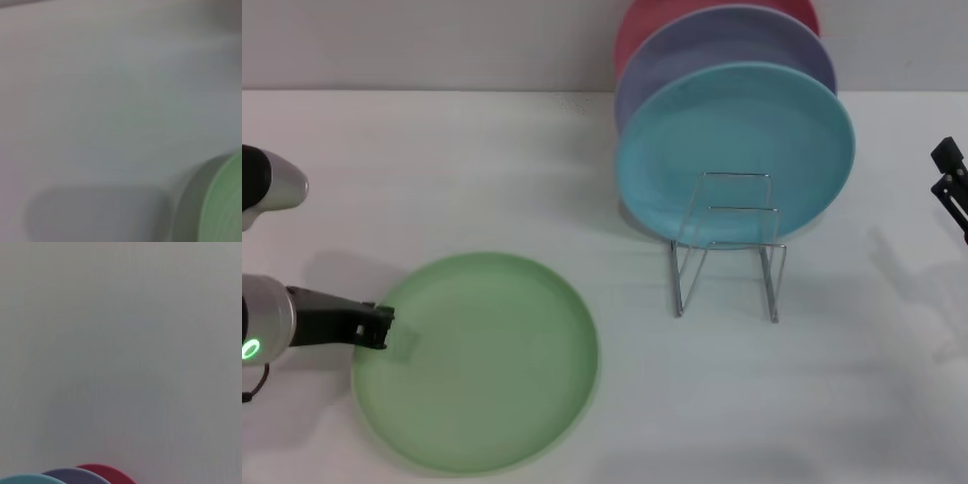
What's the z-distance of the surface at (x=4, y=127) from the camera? approx. 294 millimeters
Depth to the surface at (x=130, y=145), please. approx. 286 millimeters
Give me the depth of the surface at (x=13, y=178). approx. 271 millimeters
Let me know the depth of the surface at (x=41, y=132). approx. 291 millimeters
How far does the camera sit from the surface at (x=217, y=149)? approx. 285 millimeters
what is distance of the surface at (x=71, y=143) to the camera approx. 287 millimeters
